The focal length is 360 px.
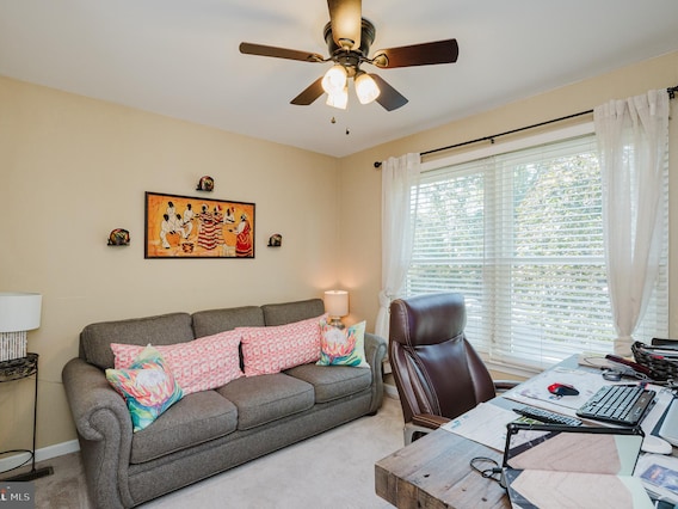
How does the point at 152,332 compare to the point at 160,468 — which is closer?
the point at 160,468

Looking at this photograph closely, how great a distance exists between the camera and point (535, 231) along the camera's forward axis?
271 centimetres

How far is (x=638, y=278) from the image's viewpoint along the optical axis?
2.16 m

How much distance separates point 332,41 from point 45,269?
2.44 meters

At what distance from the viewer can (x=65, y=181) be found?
2.59 meters

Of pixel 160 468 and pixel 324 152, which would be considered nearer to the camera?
pixel 160 468

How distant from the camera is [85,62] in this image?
2228mm

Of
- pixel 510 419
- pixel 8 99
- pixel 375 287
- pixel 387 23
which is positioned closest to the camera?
pixel 510 419

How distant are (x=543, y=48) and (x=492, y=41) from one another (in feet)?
1.10

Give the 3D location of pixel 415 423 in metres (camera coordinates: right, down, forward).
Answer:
(0.31, 0.68, 1.47)

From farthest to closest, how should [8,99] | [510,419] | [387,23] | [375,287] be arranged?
[375,287] → [8,99] → [387,23] → [510,419]

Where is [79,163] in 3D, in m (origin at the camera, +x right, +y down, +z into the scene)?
(-1.92, -0.67, 2.65)

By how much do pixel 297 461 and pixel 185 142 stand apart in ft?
8.82

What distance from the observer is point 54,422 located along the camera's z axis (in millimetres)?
2521

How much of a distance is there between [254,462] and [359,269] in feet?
7.15

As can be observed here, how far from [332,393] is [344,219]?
6.85 feet

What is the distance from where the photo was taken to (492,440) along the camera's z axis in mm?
1046

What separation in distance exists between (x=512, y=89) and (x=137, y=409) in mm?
3190

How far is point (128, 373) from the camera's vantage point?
6.76 feet

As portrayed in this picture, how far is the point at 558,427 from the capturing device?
2.77ft

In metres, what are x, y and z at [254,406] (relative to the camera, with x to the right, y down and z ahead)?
(-0.55, 0.99, 2.35)

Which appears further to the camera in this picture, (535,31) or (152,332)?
(152,332)

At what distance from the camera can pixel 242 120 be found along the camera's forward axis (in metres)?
3.14
